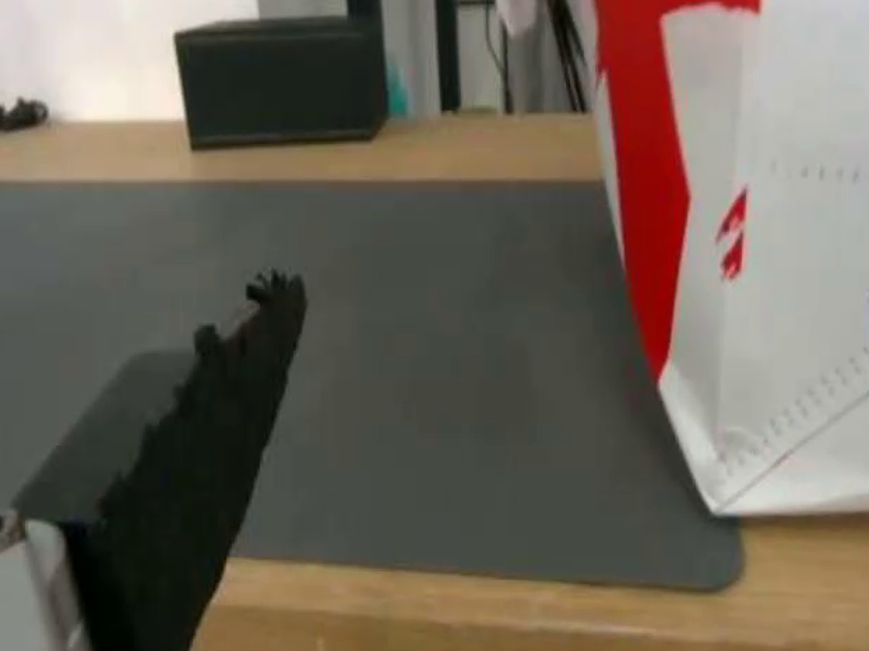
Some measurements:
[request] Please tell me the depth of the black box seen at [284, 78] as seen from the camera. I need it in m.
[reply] 0.744 metres
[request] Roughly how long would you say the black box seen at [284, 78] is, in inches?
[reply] 8.7 inches
